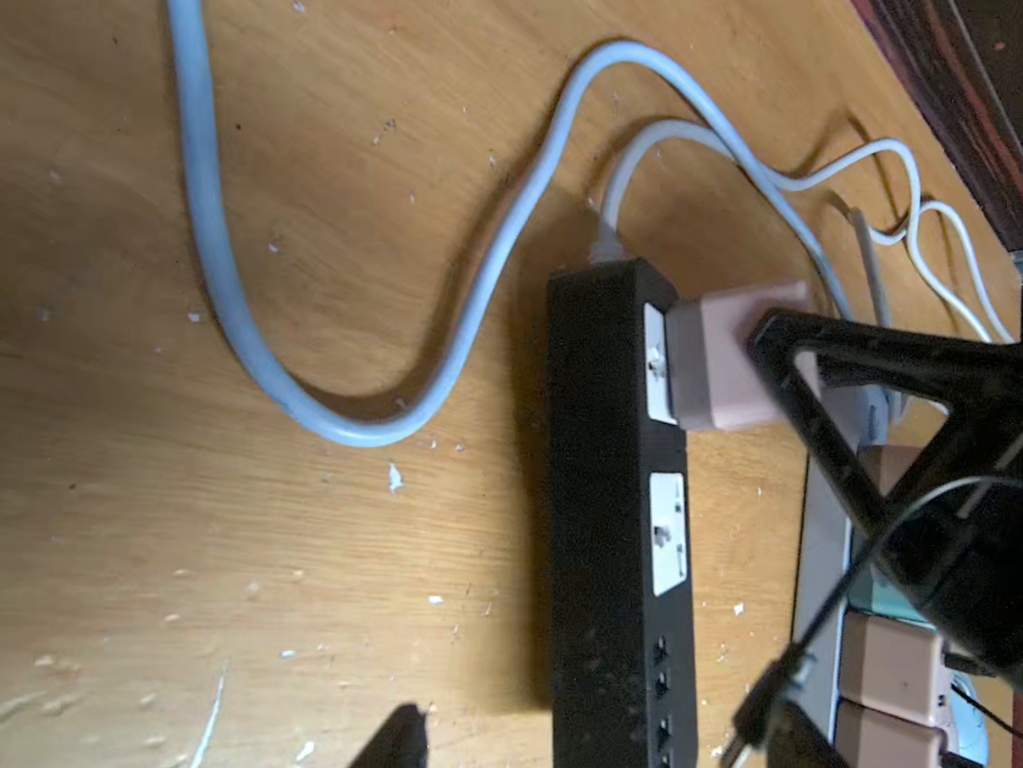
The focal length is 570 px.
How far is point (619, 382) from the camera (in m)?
0.174
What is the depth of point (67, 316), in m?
0.124
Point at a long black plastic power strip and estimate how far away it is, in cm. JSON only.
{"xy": [611, 560], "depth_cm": 17.1}
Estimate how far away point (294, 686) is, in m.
0.152
